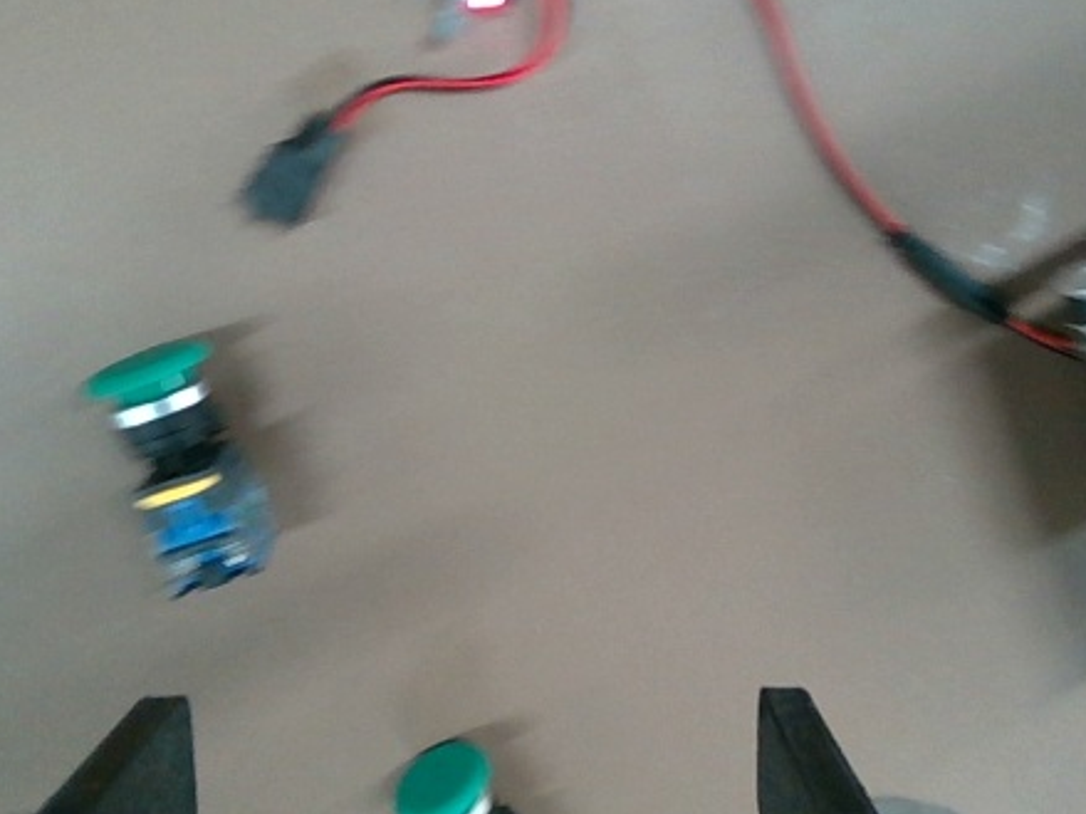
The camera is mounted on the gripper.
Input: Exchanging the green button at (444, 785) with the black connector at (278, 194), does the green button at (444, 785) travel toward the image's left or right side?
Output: left
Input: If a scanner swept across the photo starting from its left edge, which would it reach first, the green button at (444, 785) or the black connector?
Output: the black connector
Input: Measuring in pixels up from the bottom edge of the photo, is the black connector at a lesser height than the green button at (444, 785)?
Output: no
